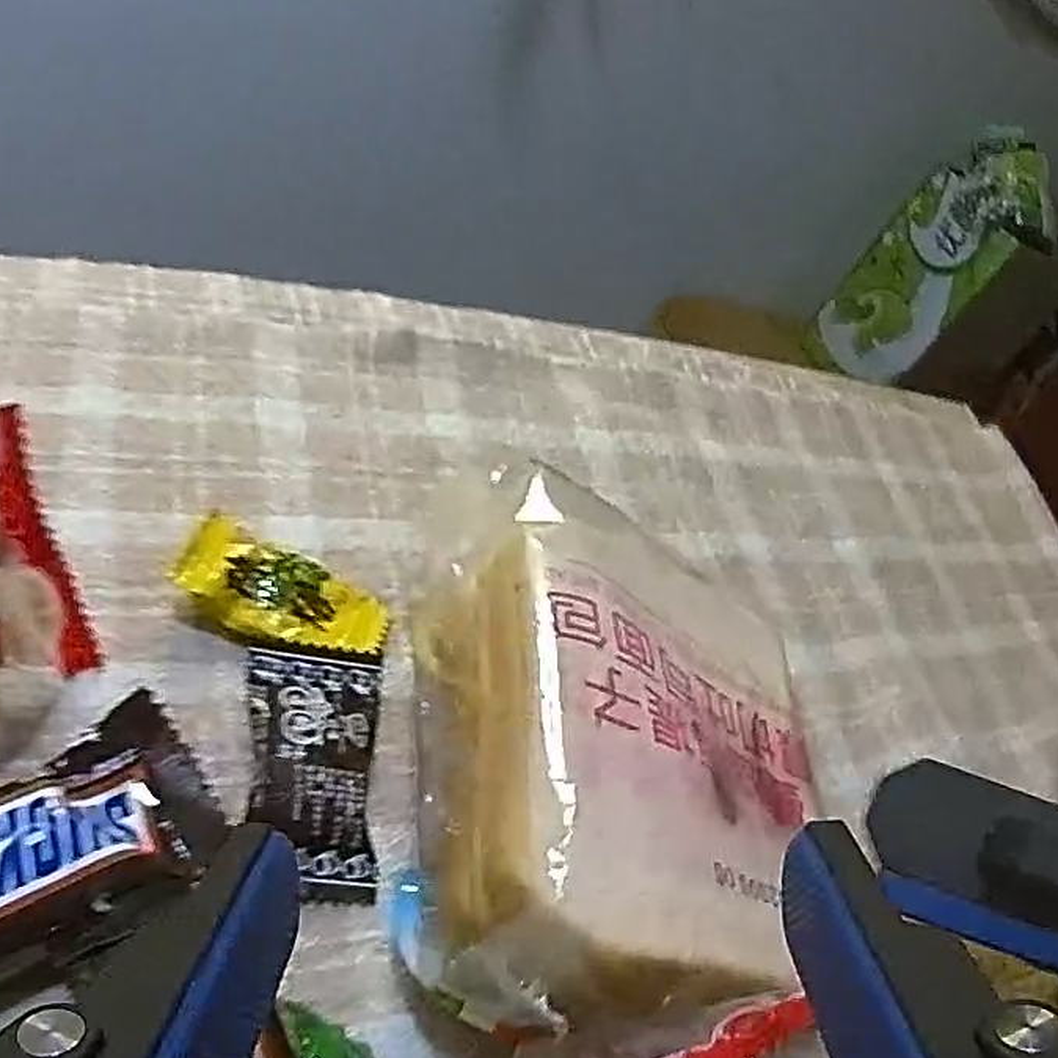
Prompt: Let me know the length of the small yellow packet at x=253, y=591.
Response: approx. 48 mm

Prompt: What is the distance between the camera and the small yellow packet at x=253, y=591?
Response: approx. 195 mm

